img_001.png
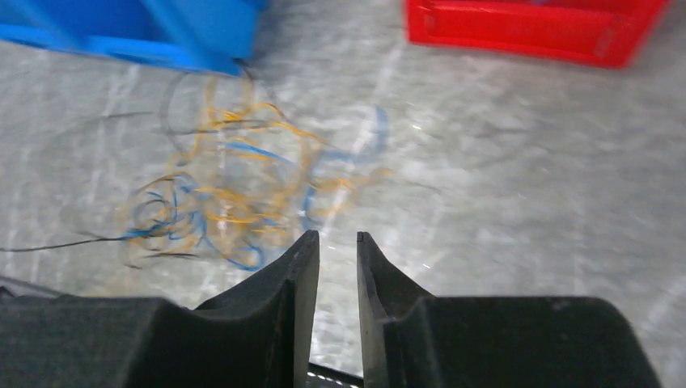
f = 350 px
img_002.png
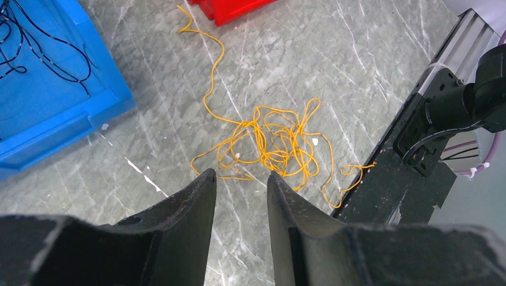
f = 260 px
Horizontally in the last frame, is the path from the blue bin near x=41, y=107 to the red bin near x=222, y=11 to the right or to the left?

right

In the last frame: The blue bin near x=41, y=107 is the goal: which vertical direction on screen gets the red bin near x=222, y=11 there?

down

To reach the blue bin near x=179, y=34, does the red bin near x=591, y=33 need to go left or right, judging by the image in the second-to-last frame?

left

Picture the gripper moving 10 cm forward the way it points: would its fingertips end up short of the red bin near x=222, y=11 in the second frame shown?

yep

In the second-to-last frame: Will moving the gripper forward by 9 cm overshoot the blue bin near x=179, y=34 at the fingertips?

nope

